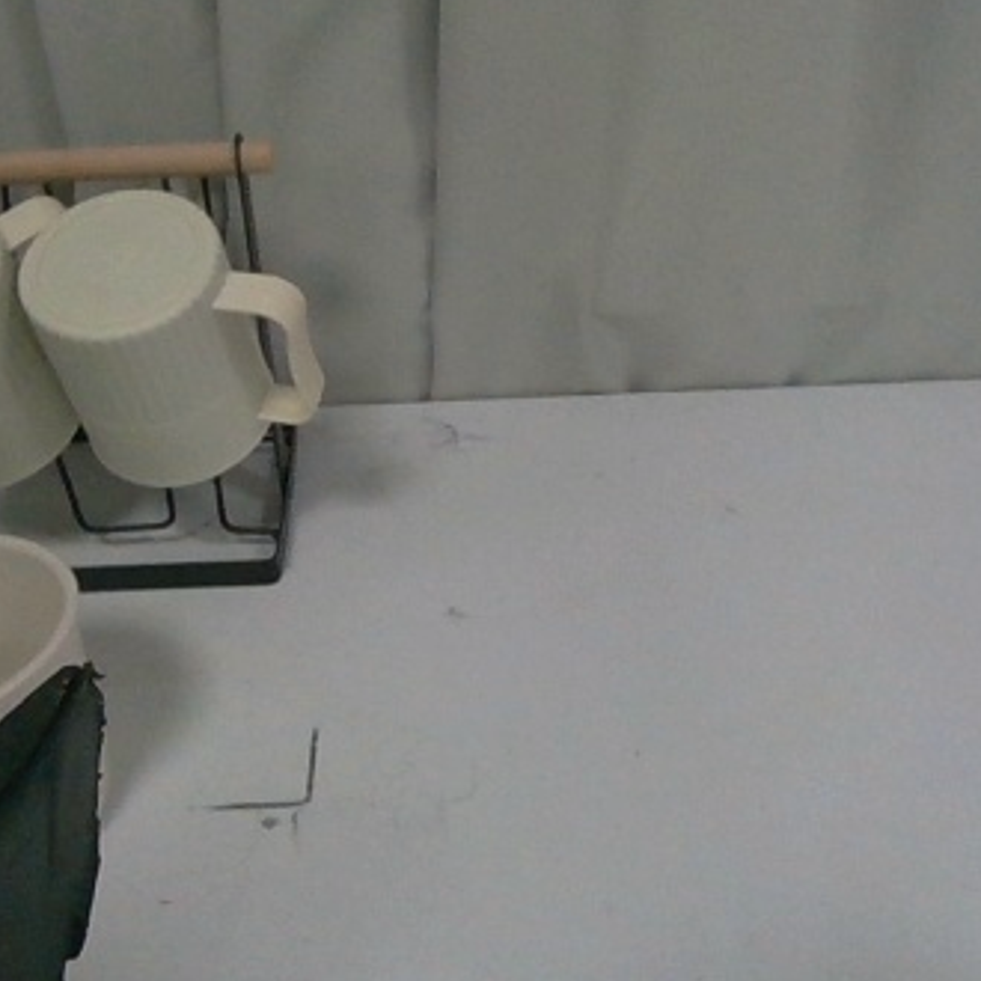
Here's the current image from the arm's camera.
Question: Forward distance along the gripper's axis, fingertips to the cup at x=138, y=304 (cm)?
Answer: 30.1

Question: Would a move to the left bring the gripper in line with the cup at x=138, y=304? Return a boolean.
Answer: True

